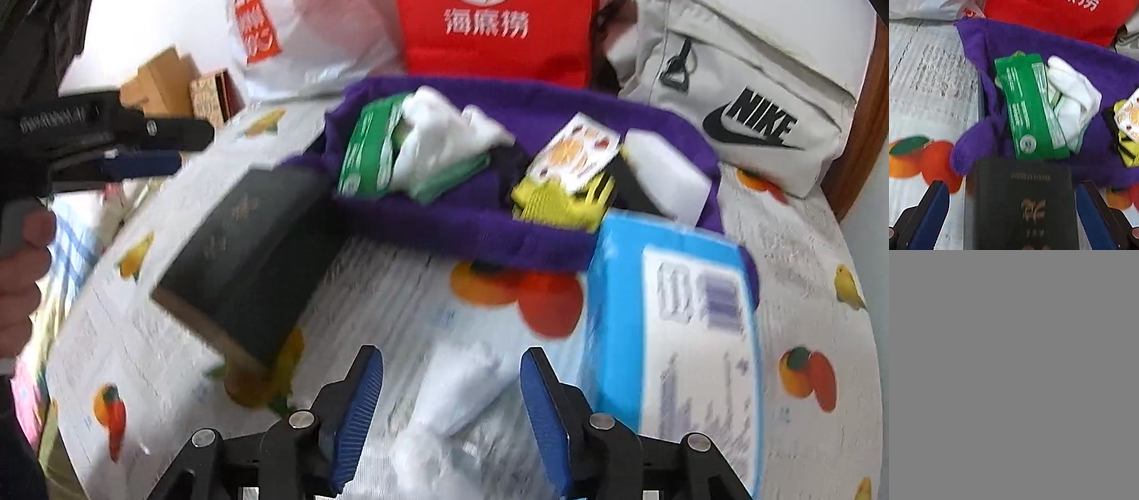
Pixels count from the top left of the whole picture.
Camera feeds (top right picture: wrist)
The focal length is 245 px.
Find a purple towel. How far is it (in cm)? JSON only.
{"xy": [1100, 73], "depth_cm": 37.9}
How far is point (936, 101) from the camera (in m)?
0.253
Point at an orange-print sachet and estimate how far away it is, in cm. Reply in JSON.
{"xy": [1138, 117], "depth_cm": 29.8}
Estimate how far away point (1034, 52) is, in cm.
33.3
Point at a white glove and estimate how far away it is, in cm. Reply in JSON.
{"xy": [1074, 93], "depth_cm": 25.3}
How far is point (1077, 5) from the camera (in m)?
0.335
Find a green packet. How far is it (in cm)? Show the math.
Position in the image: (1028, 104)
Edge pixels: (1007, 114), (1049, 102)
Size in the image = sqrt((1049 - 1007)**2 + (114 - 102)**2) = 44 px
True size ~ 4.8 cm
Depth = focal length * true size / size in the image = 245 * 4.8 / 44 = 26.7 cm
